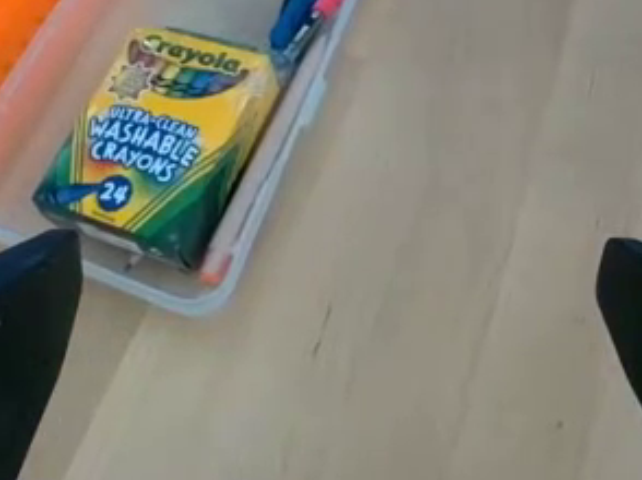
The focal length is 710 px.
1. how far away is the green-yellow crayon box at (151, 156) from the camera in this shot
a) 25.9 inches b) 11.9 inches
b) 11.9 inches
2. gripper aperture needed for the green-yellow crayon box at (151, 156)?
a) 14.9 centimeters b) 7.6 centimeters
b) 7.6 centimeters
